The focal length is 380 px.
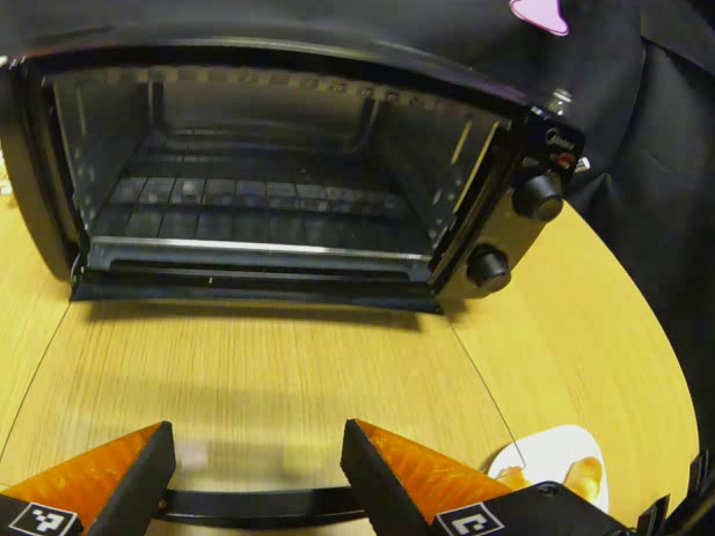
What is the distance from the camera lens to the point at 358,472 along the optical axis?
0.390 feet

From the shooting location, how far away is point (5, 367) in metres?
0.14

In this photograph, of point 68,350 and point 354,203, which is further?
point 354,203

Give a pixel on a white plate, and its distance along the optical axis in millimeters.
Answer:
(552, 460), 191 millimeters

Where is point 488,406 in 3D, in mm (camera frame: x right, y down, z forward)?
(93, 101, 222)

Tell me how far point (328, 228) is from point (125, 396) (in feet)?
0.58

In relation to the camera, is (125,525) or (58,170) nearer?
(125,525)

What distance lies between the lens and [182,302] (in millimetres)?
219

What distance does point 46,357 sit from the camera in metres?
0.15

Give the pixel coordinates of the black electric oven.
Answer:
(269, 170)

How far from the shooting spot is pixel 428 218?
0.25 meters

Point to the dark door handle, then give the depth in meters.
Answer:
(260, 506), 0.120 meters

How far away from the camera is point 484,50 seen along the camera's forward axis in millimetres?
559

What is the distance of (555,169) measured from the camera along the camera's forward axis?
18.9 centimetres

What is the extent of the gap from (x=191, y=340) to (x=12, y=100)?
184 millimetres

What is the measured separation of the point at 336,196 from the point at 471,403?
197 millimetres

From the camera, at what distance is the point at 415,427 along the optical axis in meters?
0.20

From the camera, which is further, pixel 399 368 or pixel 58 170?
pixel 399 368

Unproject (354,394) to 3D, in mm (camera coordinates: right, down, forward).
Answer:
(1, 83, 206)

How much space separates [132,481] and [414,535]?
84mm
